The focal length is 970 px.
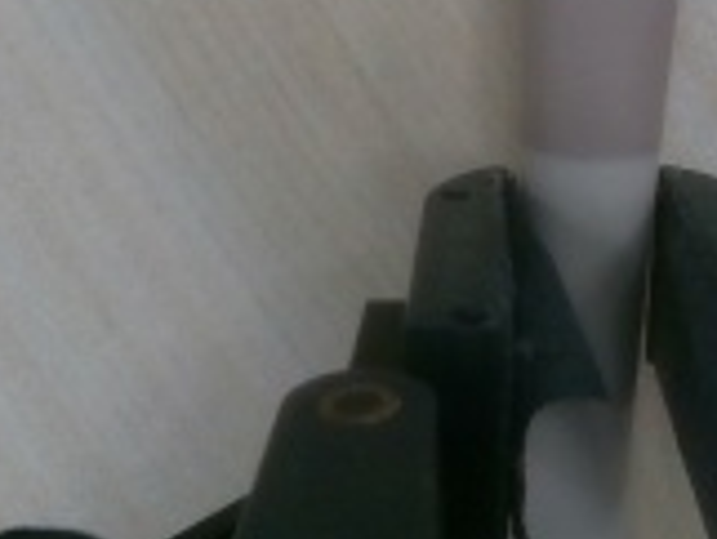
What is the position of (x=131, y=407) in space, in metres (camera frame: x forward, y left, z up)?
(0.132, 0.029, -0.017)

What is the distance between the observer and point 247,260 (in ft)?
0.41

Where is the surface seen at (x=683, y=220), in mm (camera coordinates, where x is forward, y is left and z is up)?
(84, -29, 4)

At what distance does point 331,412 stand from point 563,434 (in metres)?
0.03

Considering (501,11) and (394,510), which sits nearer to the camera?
(394,510)

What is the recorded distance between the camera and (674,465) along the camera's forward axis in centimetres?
10.7

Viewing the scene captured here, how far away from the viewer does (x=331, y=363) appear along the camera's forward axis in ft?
0.42

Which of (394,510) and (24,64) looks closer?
(394,510)

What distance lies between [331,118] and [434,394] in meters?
0.06

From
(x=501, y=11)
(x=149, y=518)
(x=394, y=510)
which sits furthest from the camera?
(x=149, y=518)

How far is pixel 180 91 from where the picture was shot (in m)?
0.12

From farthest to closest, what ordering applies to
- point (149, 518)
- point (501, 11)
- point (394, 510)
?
point (149, 518), point (501, 11), point (394, 510)

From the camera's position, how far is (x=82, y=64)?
121mm

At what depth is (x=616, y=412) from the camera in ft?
0.30

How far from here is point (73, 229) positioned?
0.416 feet

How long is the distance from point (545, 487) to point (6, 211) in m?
0.07

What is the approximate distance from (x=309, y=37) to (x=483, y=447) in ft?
0.20

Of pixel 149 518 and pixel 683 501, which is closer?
pixel 683 501

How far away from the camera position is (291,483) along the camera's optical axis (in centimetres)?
6.4

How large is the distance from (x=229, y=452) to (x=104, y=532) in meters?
0.02

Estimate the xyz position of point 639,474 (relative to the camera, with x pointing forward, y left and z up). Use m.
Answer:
(0.110, -0.032, -0.023)

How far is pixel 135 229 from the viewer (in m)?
0.13

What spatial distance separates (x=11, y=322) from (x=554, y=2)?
0.275ft
